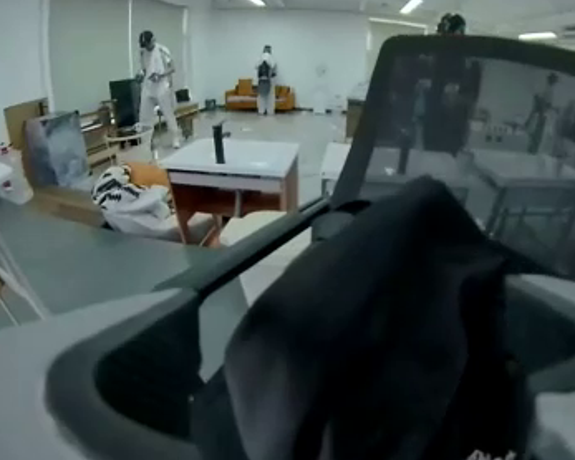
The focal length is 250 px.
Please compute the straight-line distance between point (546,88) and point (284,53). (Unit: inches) 224.8 inches
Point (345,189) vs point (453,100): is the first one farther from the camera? Yes
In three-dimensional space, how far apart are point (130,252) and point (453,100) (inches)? 63.7 inches
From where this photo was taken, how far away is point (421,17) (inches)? 141.6 inches
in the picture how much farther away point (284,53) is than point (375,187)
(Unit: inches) 165.5 inches
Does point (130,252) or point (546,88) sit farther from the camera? Point (130,252)
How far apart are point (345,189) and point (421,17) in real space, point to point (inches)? 239.9 inches
